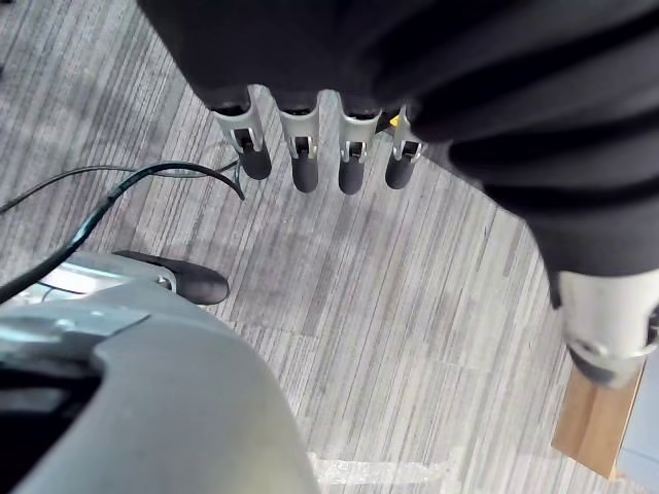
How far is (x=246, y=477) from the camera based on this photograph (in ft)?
0.326

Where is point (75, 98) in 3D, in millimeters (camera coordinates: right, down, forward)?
(-394, -254, 485)

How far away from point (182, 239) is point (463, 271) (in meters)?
0.719

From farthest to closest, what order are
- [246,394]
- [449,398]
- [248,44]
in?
[449,398] > [246,394] > [248,44]

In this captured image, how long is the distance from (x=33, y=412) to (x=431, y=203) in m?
0.818

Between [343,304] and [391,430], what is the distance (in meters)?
0.386

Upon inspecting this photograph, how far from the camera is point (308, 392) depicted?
71.6 centimetres

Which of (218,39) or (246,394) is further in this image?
(246,394)

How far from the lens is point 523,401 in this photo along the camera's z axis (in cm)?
114.2

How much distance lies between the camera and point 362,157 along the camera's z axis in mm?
162

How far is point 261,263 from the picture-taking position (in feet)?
2.078

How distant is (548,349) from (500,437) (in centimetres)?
36.0

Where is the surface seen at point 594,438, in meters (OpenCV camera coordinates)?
(0.857, 0.575, 1.072)

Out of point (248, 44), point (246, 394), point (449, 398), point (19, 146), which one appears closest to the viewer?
point (248, 44)

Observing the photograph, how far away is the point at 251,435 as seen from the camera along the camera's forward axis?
4.80 inches

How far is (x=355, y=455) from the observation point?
0.799 metres

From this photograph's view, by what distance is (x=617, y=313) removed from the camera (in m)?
0.060

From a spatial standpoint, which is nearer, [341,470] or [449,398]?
[341,470]

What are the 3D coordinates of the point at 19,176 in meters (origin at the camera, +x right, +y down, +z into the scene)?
(-0.464, -0.131, 0.468)

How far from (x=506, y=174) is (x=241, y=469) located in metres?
0.107

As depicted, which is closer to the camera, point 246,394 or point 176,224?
point 246,394

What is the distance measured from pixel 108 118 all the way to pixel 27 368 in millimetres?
533

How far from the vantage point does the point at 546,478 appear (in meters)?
1.281
